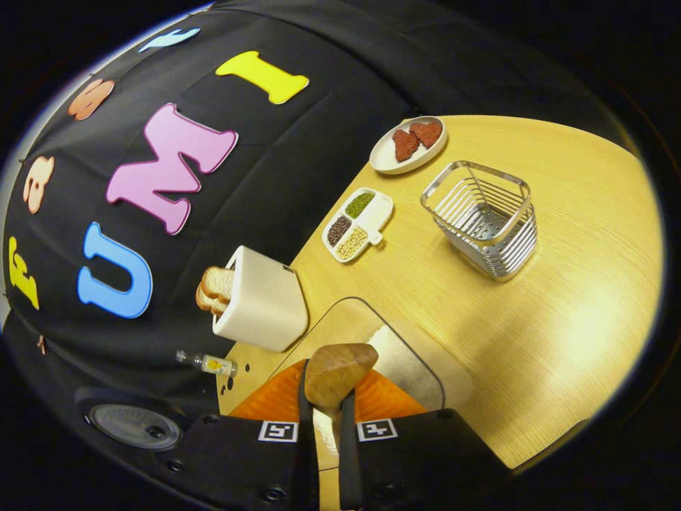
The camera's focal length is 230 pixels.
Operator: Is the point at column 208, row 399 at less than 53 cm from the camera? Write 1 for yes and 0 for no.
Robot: 0
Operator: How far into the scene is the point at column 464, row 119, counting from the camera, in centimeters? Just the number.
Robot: 34.9
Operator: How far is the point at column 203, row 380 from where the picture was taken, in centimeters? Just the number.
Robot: 66.1
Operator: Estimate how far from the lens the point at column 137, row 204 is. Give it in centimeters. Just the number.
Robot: 42.8
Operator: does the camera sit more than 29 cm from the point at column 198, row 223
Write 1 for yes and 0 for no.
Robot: 1
